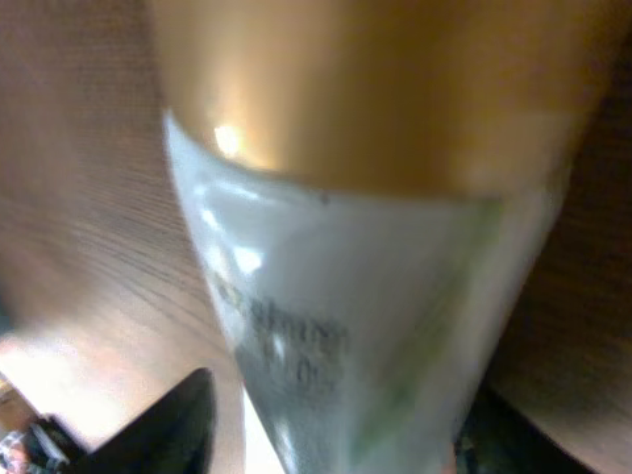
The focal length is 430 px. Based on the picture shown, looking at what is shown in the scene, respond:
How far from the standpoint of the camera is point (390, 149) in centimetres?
6.1

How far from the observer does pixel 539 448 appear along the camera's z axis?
6.0 cm

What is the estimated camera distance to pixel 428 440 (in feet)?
0.243

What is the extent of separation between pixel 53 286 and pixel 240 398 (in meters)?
0.201

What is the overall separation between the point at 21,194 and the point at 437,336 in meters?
0.282

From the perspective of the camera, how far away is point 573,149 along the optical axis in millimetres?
61

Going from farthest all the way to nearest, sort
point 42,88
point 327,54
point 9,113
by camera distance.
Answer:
1. point 9,113
2. point 42,88
3. point 327,54

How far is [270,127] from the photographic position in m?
0.070

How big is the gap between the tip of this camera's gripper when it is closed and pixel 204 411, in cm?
2.6

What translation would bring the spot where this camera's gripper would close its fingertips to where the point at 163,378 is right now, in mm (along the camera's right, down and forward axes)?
(-81, 39, 128)

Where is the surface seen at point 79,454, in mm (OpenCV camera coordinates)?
(-279, 257, 508)

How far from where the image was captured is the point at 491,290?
0.068 metres

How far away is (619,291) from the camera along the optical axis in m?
0.066

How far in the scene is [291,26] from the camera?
6.4 cm

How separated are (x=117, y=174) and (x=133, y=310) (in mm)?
77

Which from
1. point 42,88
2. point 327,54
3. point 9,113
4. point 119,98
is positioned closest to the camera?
point 327,54

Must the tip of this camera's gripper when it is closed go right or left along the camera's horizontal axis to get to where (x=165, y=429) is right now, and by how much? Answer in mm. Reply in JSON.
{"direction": "left", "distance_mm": 27}

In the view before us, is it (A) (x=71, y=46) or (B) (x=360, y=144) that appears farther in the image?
(A) (x=71, y=46)

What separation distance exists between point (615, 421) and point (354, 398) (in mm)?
49

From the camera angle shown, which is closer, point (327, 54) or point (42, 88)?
point (327, 54)

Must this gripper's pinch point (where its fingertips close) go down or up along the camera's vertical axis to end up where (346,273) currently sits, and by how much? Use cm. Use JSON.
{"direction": "up", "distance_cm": 2.9}

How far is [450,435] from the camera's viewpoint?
0.258ft

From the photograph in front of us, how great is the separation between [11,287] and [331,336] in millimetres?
448

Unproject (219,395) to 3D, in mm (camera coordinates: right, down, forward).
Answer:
(-41, 68, 185)

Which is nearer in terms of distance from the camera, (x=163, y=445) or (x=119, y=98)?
(x=163, y=445)

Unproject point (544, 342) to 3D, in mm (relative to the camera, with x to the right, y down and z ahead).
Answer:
(42, 20, 78)

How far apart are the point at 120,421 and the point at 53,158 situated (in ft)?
0.717
